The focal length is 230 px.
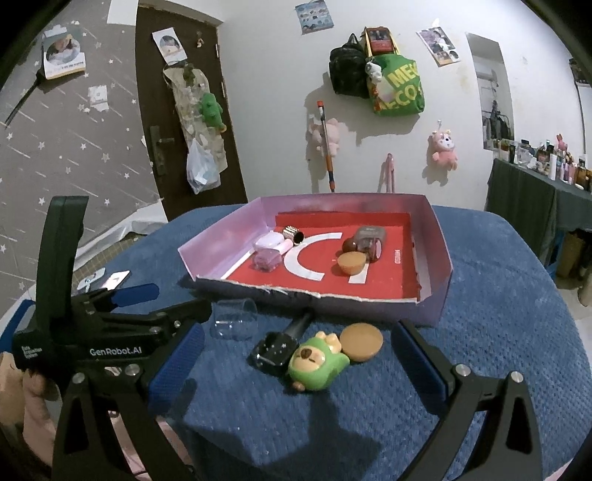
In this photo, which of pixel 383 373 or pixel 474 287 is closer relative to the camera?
pixel 383 373

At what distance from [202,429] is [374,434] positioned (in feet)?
0.441

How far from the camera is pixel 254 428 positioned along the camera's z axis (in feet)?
0.444

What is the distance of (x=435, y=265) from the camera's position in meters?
0.219

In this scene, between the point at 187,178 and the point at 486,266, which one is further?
the point at 187,178

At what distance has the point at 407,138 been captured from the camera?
1.150m

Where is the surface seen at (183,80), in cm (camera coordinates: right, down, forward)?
(-63.6, -98.8, 86.2)

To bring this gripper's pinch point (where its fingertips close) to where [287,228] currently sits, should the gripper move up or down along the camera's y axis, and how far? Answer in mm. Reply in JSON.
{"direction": "up", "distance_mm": 85}

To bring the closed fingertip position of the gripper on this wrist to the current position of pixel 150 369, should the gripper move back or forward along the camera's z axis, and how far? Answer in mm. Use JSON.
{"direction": "back", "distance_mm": 66}

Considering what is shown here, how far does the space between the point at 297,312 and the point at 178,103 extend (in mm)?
1266

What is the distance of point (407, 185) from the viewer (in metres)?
1.310

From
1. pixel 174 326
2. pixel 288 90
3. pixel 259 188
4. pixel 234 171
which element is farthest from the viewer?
pixel 259 188

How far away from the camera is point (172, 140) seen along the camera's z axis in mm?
925

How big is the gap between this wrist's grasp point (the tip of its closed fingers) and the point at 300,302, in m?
0.096

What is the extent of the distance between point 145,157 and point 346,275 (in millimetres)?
962

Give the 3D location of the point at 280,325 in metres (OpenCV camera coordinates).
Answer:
(-0.017, 0.072, 0.232)

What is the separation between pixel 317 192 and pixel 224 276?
4.339ft

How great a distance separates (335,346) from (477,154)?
161.7 cm

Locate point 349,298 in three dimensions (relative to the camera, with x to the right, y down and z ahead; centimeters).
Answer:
(4.6, 3.6, 19.3)

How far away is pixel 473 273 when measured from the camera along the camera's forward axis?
0.767 ft

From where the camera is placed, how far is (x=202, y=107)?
3.368 feet

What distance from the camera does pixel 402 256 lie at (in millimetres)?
296

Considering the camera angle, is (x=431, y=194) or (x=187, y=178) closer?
(x=187, y=178)

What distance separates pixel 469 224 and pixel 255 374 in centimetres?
44.8

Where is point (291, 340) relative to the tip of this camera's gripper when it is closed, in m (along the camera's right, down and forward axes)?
(-0.005, 0.037, 0.060)

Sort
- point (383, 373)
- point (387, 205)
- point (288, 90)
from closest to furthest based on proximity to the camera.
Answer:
point (383, 373) → point (387, 205) → point (288, 90)

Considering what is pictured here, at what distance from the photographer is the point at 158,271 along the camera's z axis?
0.389m
